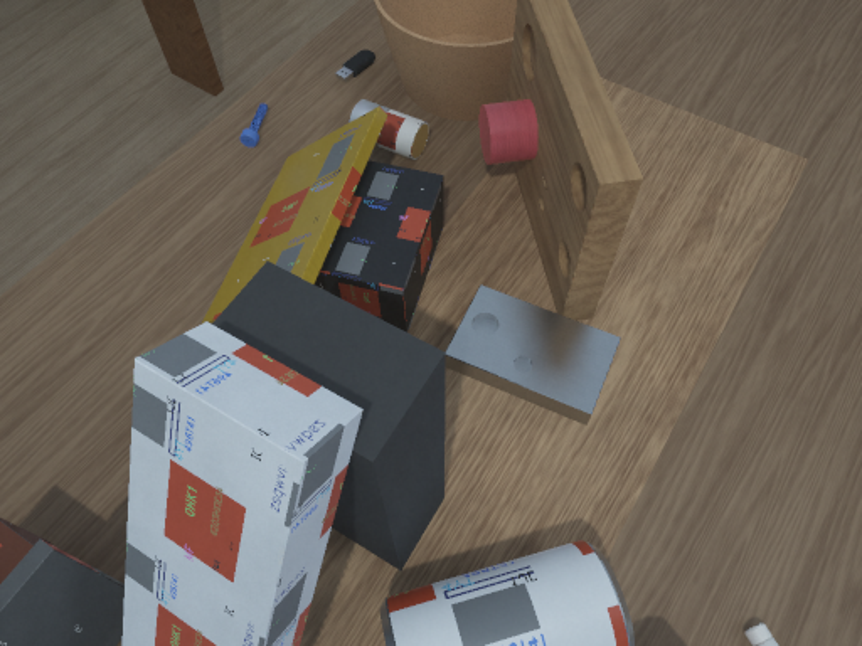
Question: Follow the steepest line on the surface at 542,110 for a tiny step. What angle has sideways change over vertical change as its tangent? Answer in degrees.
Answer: 2

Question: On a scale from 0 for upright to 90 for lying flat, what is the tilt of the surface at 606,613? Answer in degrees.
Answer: 75

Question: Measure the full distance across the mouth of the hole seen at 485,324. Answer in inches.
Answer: 0.8

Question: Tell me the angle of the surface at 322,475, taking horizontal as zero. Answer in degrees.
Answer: 90

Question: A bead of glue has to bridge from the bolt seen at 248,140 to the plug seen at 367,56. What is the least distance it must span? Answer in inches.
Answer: 2.9

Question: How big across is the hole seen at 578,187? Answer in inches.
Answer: 1.2

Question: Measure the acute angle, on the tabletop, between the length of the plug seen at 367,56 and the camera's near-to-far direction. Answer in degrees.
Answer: 40

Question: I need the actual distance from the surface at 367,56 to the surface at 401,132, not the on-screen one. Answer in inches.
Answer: 5.0

